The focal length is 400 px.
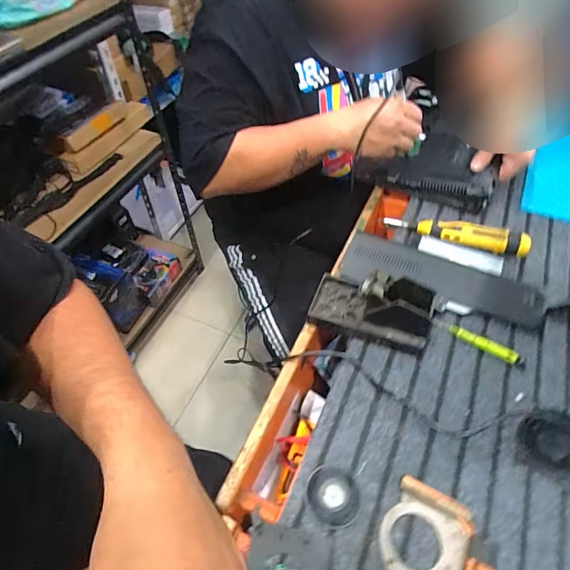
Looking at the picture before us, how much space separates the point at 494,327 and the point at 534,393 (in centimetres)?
9.9

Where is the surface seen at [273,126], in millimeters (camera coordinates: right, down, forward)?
(-20, -265, 670)

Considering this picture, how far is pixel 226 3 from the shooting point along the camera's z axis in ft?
1.944

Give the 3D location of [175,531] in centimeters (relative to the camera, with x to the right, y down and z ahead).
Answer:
(-5.6, 12.5, 20.3)

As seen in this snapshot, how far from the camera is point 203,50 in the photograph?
68.9 cm

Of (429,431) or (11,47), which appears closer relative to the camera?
(429,431)

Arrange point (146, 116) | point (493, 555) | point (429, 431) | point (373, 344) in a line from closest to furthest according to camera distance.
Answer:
point (493, 555), point (429, 431), point (373, 344), point (146, 116)

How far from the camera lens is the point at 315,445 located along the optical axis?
0.467 meters

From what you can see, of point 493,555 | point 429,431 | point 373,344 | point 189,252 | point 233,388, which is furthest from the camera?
point 189,252

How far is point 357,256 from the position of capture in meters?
0.629

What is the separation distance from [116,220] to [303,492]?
1.420 m

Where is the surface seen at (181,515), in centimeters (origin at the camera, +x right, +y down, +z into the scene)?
(-5.4, 12.1, 21.0)

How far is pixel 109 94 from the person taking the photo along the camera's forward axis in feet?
3.981

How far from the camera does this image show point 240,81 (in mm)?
671

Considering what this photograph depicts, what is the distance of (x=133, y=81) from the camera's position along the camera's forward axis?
1.222m

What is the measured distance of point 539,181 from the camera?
2.546ft

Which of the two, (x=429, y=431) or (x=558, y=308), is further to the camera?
(x=558, y=308)

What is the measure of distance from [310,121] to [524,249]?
1.296 feet

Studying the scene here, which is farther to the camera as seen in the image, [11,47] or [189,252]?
[189,252]

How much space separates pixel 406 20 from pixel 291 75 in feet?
0.959

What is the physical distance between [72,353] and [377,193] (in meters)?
0.618

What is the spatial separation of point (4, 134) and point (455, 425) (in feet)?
4.179

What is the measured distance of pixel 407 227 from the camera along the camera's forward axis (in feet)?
2.223
